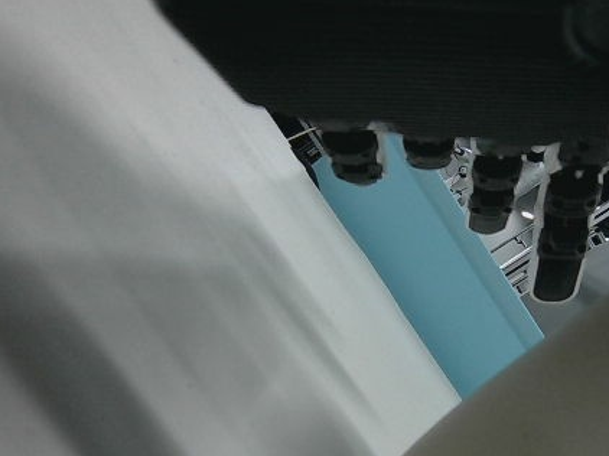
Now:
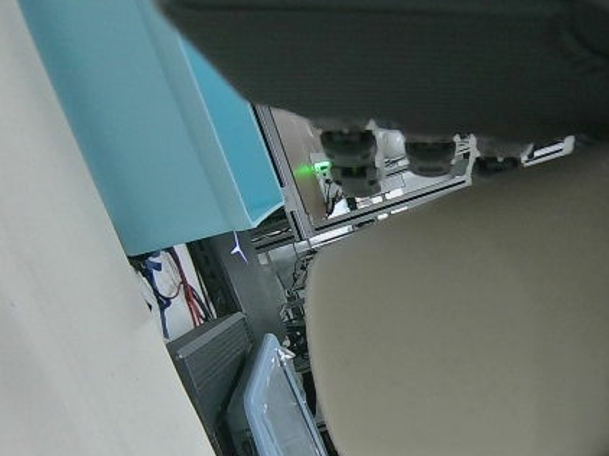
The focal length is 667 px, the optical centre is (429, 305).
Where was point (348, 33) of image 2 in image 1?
on the gripper
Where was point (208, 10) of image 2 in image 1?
on the gripper
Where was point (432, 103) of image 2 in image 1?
on the gripper
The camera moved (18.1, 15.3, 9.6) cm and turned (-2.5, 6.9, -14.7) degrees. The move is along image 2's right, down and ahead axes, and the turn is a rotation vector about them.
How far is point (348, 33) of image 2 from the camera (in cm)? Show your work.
Same point in image 1: it moves with the camera, so can't triangulate
Depth ≈ 7.6 cm
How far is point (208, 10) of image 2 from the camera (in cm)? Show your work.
Same point in image 1: it moves with the camera, so can't triangulate
Depth ≈ 7.4 cm
